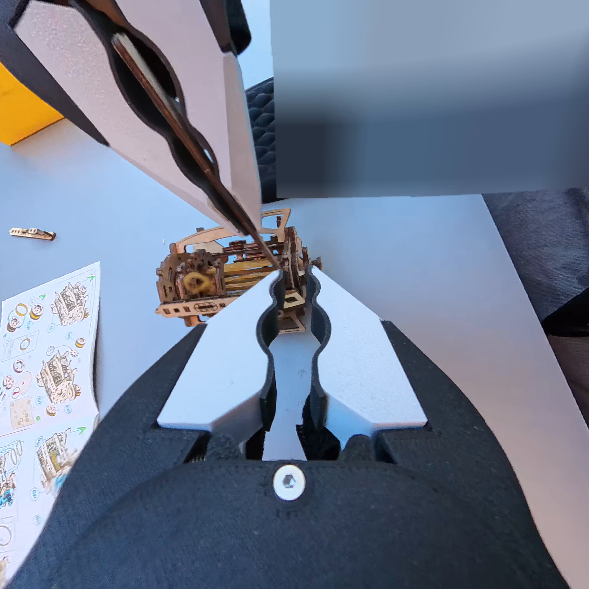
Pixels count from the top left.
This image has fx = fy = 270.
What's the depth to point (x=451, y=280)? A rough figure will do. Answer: Approximately 18 centimetres.
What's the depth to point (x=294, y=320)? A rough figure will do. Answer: Approximately 18 centimetres.
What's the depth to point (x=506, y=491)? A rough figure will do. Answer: Approximately 5 centimetres.
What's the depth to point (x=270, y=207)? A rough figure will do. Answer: Approximately 24 centimetres.
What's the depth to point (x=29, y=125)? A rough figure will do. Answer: Approximately 38 centimetres.
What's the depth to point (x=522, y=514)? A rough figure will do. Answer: Approximately 5 centimetres.
